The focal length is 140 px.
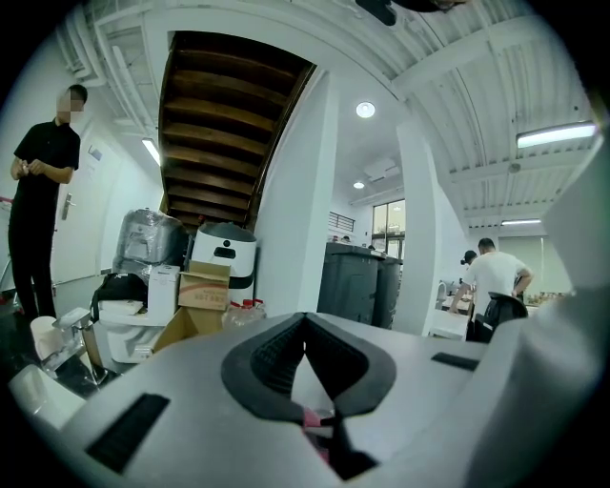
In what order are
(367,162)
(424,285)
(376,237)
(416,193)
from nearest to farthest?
(424,285), (416,193), (367,162), (376,237)

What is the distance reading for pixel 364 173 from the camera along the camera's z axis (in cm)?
545.9

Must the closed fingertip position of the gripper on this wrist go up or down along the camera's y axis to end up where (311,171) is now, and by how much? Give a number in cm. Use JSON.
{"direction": "up", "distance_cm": 41.3}

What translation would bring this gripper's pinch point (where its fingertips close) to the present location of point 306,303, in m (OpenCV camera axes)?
(-0.006, 0.191, 0.453)

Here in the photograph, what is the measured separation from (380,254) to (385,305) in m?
0.645

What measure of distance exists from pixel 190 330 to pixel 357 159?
626.9cm

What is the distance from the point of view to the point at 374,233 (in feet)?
21.264

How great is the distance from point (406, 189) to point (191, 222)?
8.663 feet

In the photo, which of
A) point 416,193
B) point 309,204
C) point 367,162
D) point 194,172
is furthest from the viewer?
point 367,162

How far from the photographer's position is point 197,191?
158.6 centimetres

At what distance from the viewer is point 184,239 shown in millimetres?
1242

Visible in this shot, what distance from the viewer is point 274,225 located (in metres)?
1.122

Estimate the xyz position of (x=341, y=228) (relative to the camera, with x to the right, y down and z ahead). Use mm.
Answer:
(1592, -704, 6258)

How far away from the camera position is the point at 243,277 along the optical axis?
1081 millimetres

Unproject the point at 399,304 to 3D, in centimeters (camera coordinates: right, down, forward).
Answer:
(70.5, 45.6, 92.1)

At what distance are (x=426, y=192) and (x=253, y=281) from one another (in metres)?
1.568

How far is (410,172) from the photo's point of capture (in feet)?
3.190

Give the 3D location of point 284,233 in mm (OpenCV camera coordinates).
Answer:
(-128, -60, 846)

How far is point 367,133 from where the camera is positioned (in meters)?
3.651

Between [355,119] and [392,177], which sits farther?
[392,177]

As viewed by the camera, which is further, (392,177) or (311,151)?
(392,177)

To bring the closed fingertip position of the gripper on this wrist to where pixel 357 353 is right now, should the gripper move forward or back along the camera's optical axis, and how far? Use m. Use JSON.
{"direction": "back", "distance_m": 0.054}

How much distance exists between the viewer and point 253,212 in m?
2.031

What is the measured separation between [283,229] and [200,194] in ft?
5.122

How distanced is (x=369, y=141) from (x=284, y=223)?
497.5 cm

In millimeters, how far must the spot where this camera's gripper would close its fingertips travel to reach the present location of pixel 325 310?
806
